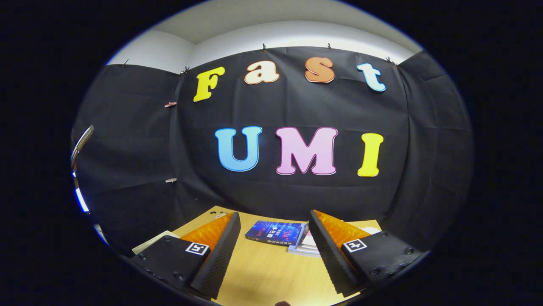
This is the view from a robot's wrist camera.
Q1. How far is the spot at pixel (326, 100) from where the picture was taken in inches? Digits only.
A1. 28.5

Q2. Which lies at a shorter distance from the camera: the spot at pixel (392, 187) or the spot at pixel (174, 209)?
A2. spot at pixel (392, 187)

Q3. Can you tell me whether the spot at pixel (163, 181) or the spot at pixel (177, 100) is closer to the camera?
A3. spot at pixel (163, 181)

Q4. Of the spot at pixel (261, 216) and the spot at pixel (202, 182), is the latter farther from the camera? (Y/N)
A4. Y.

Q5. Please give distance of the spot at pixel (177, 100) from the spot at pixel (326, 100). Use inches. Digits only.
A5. 52.4

